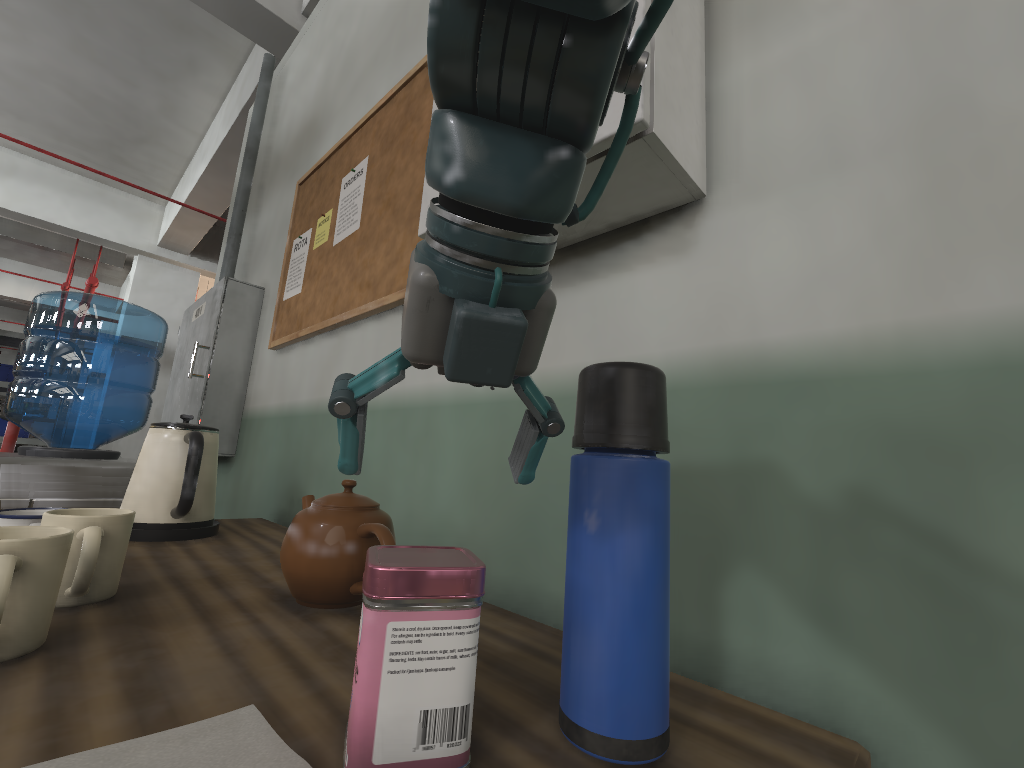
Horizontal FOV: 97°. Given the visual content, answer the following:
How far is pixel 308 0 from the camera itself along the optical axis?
263.3cm

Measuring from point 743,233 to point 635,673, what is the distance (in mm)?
429

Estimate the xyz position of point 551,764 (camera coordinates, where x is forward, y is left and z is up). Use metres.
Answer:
(0.281, -0.025, -0.237)

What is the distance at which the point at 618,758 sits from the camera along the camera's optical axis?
0.930 feet

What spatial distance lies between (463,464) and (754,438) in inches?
17.01

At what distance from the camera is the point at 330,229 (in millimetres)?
1278

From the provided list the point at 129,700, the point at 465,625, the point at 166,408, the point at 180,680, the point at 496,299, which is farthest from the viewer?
the point at 166,408

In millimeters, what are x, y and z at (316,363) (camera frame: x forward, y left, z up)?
(1210, 525, 55)

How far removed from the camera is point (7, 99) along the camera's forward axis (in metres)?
4.375

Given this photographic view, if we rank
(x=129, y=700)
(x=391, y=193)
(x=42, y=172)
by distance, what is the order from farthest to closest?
(x=42, y=172), (x=391, y=193), (x=129, y=700)

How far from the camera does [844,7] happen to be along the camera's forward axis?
0.450m

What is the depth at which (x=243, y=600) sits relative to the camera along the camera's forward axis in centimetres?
54.5

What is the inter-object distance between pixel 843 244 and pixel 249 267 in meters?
2.058

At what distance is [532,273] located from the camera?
208 millimetres

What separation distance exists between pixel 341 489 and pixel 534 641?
2.126 feet

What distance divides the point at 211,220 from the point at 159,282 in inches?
67.53

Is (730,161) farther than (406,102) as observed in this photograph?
No

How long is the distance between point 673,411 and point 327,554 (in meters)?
0.427

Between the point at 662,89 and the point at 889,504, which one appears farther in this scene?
the point at 662,89

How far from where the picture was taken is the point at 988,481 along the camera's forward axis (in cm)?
32.5

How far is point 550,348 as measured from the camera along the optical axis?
64.0 centimetres

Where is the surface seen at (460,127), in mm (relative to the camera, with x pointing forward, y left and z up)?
(182, 21, 104)

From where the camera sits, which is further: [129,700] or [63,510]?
[63,510]
